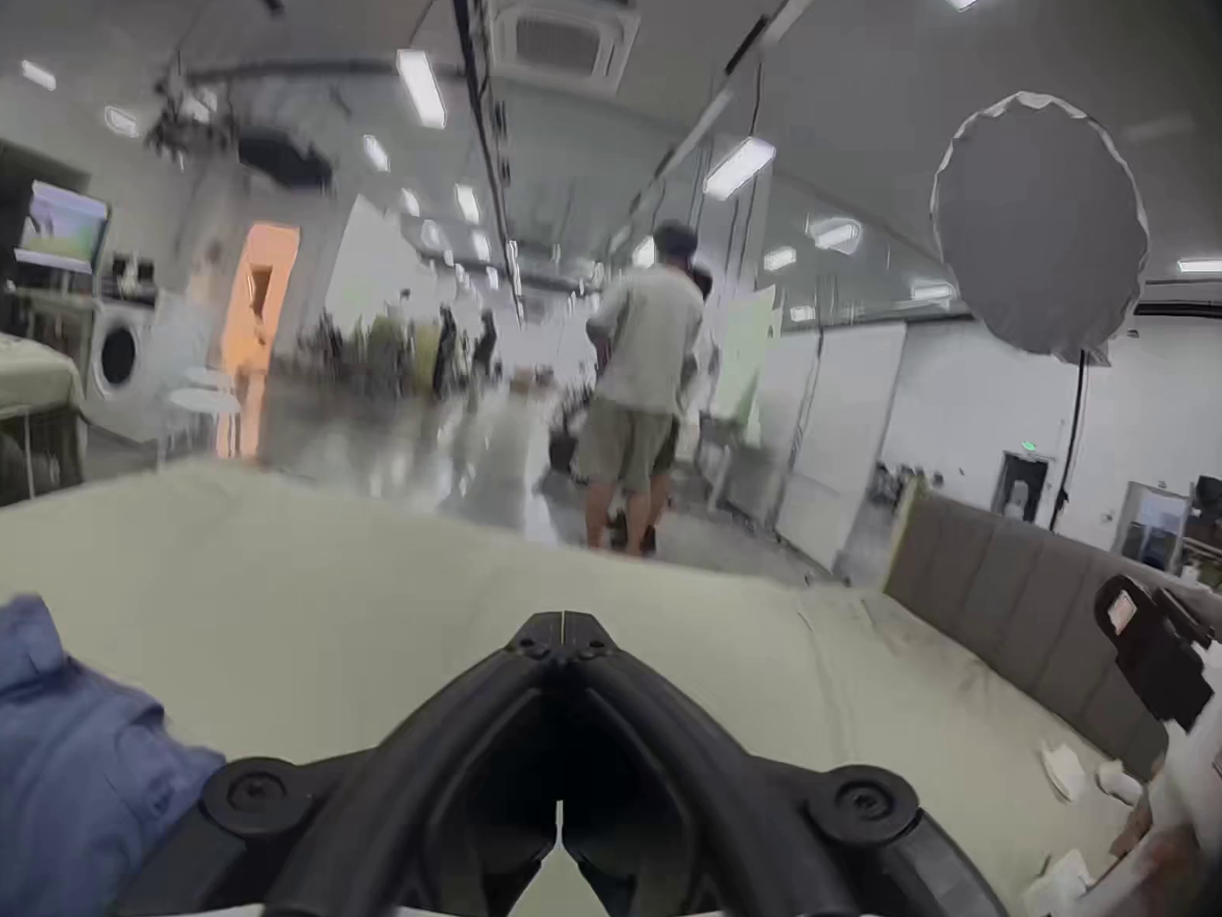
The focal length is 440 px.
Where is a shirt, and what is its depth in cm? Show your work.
Pixel: (646, 319)
Edges: (588, 325), (692, 346)
Size in the image = sqrt((692 - 588)**2 + (346 - 325)**2) = 106 px
Actual size ~ 49.6 cm
Distance = focal length * actual size / size in the image = 440 * 49.6 / 106 = 205.9 cm
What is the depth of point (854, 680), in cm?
61.4
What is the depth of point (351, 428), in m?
3.246
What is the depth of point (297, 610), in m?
0.463
